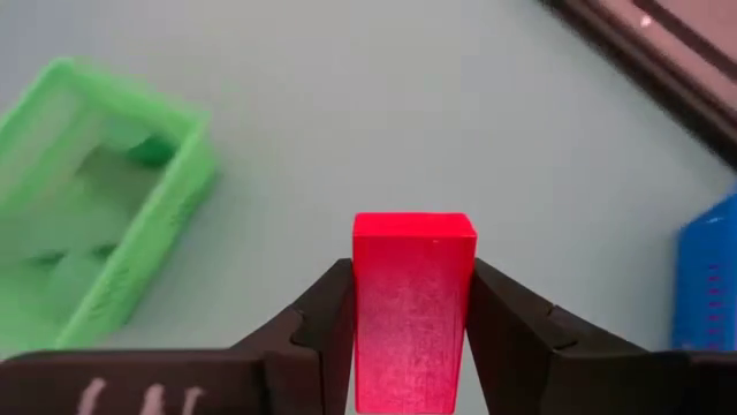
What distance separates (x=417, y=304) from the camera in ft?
0.31

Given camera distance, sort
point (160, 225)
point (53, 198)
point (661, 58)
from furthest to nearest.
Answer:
point (661, 58) → point (53, 198) → point (160, 225)

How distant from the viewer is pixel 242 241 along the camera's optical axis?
0.25 metres

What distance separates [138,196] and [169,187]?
0.07 m

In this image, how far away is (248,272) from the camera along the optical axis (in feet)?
0.80

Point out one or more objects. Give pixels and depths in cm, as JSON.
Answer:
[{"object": "red block", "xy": [411, 302], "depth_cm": 9.4}]

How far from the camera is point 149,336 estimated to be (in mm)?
233

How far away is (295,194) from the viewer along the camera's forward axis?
0.26m

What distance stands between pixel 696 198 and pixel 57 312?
404 millimetres

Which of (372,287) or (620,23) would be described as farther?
(620,23)

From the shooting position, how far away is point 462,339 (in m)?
0.10

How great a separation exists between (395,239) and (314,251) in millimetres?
163

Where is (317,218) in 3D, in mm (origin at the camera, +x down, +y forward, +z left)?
(6, 252, 36)

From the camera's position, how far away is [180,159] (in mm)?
203

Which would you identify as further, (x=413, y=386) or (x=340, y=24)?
(x=340, y=24)

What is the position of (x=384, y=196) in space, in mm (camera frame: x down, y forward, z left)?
(-9, 255, -10)

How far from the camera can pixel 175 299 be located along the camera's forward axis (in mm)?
239

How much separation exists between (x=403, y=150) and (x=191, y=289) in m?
0.17
